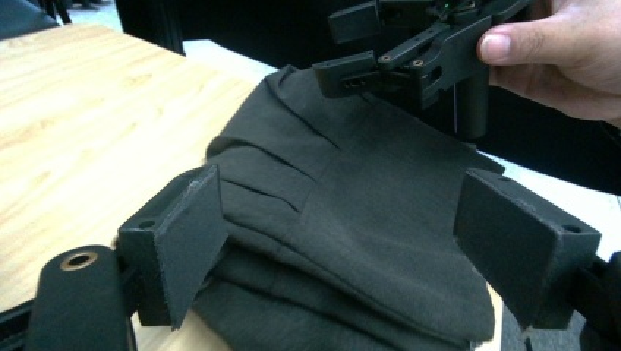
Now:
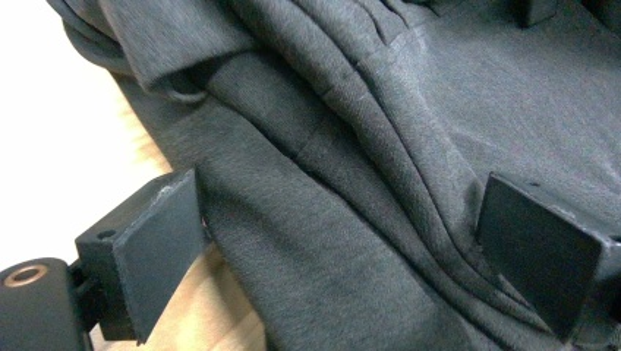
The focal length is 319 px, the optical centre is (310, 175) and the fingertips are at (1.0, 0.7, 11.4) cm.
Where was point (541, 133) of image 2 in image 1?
[415, 219]
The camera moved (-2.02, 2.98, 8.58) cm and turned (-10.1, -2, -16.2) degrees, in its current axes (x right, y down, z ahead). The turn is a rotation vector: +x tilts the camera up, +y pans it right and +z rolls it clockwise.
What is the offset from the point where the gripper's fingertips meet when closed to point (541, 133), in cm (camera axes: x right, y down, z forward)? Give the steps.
Same point in image 1: (415, 219)
Lens distortion: small
Without the rotation = (415, 219) rotated by (10.1, 2, 16.2) degrees = (417, 192)
Disparity in x = 417 - 541 = -124 px
Pixels from centre = 417 - 310 = 107 px
Depth = (focal length * move right - pixels from centre * move ahead) / disparity = (319 * (-2.02) - 107 * 8.58) / (-124) = (-644.38 - 918.06) / (-124) = -1562.44 / (-124) = 12.6 cm
Right of the camera = (x - centre x) * depth / focal length = (541 - 310) * 12.6 / 319 = 9.1 cm
Down from the camera = (y - centre y) * depth / focal length = (133 - 175) * 12.6 / 319 = -1.7 cm
From the fingertips = (right, down, depth) - fingertips = (9.1, -1.7, 12.6) - (1.0, 0.7, 11.4) = (8.1, -2.4, 1.2) cm
Between the fingers? no
